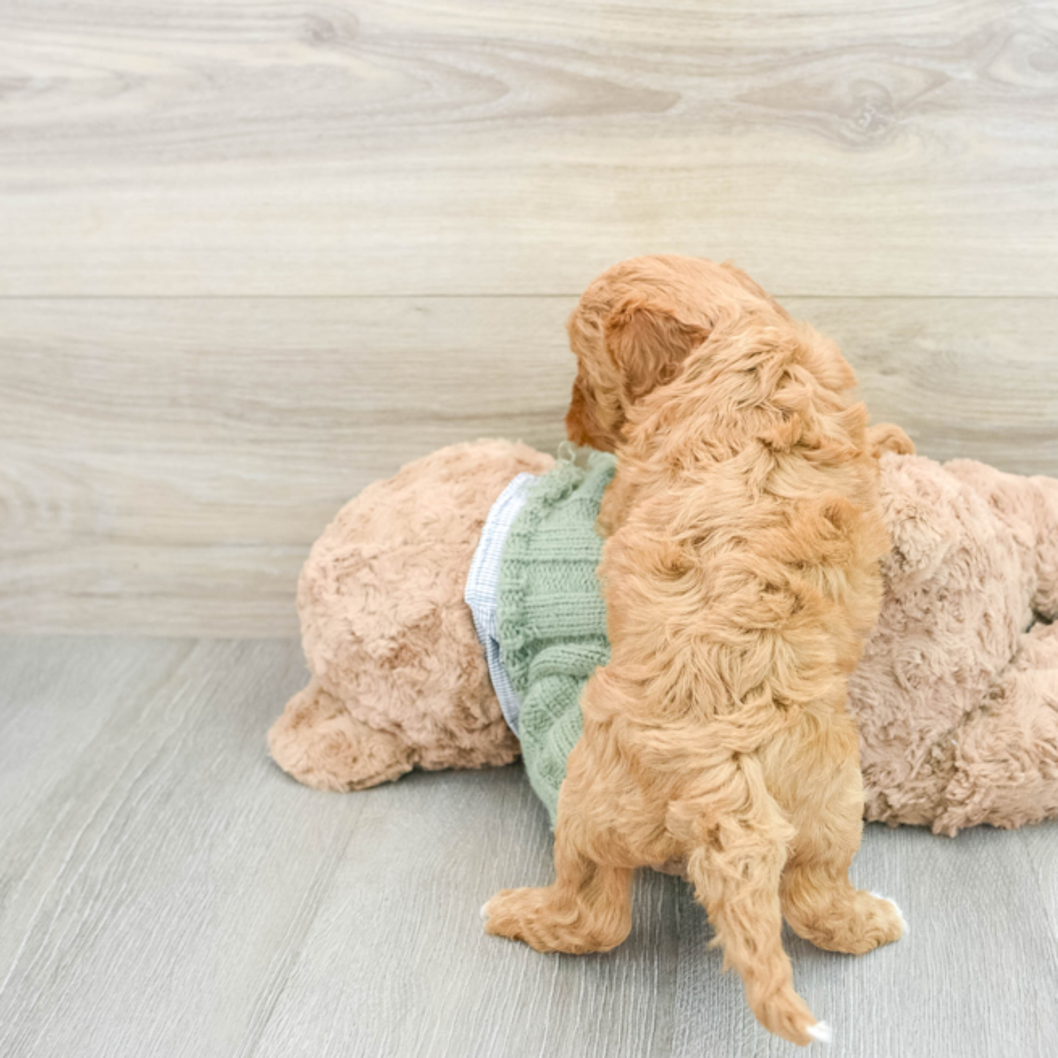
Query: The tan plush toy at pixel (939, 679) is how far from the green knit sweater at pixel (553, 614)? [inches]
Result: Around 5.8 inches, point to point.
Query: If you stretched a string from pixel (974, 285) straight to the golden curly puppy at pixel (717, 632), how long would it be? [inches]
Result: 9.9 inches
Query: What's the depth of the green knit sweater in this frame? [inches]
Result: Around 21.1 inches.
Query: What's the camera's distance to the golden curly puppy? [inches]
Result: I'd say 17.5 inches.
